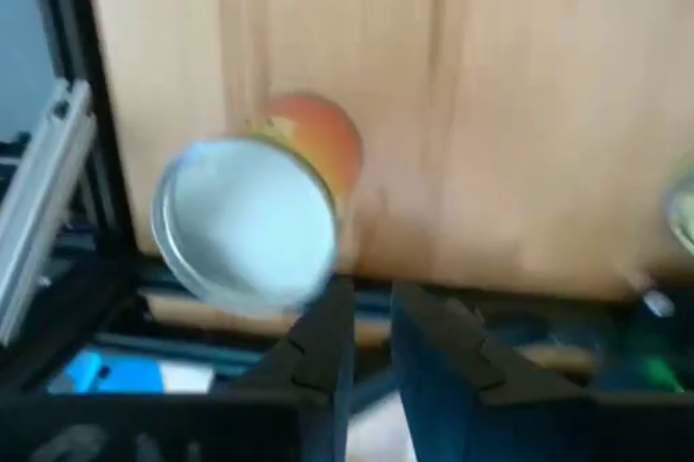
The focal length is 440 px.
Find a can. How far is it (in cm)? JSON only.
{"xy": [253, 190], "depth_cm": 14.8}
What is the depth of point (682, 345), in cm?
22.2
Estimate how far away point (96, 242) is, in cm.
28.5
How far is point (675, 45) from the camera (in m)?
0.19
